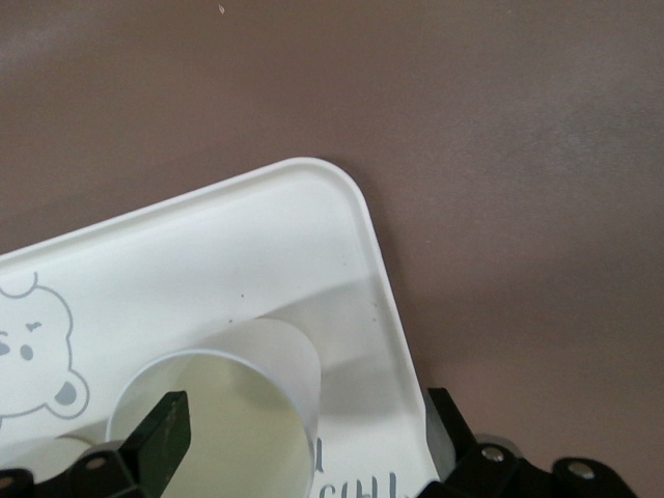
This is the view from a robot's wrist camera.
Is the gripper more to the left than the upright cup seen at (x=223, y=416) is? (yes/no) No.
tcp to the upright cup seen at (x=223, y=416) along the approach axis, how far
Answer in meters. 0.037
